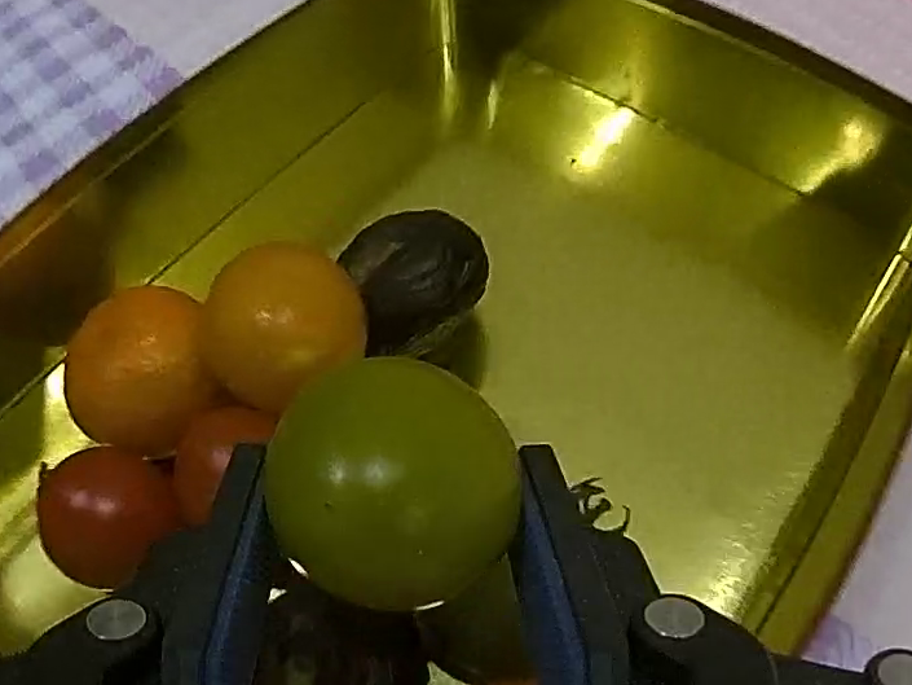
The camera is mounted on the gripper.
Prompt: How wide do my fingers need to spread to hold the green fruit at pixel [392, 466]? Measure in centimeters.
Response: 3.6 cm

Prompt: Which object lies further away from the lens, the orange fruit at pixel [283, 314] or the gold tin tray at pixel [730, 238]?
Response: the gold tin tray

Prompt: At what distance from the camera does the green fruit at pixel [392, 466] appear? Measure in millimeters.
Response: 101 mm

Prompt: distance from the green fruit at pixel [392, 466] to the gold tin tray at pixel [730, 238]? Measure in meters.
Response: 0.141 m

